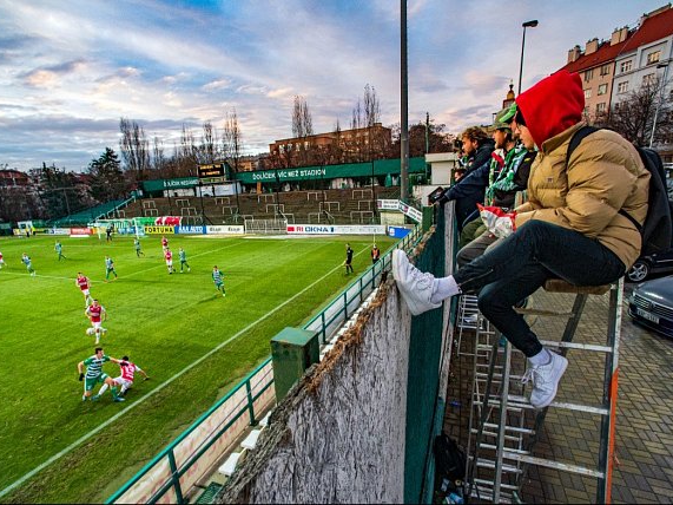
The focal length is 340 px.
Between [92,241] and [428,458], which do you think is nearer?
[428,458]

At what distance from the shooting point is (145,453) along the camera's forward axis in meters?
6.80

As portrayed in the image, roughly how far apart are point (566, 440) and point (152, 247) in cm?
3441

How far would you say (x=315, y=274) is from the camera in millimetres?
19559

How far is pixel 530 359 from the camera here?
8.50ft

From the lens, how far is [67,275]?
2269 cm

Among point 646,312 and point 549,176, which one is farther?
point 646,312

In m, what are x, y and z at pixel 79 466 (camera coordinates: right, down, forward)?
(-4.92, 4.10, 6.60)

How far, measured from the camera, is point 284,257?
24503 mm

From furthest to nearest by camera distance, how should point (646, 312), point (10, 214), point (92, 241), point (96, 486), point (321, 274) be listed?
point (10, 214), point (92, 241), point (321, 274), point (646, 312), point (96, 486)

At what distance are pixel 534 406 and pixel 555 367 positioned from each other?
14.1 inches

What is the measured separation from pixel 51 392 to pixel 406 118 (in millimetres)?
13894

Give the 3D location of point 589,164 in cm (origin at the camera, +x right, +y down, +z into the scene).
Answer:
(154, -53, 206)

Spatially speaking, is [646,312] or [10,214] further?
[10,214]

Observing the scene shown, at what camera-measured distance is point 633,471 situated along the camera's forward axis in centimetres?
475

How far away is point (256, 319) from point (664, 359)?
39.0 ft

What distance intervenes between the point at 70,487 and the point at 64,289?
55.6ft

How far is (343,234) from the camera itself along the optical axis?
32932 mm

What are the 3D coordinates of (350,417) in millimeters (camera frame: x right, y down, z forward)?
(59, 681, 1417)

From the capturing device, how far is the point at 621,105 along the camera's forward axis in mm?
36161

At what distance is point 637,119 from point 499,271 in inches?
1617

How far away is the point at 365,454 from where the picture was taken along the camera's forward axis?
5.21 ft

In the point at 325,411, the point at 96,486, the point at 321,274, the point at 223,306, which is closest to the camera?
the point at 325,411
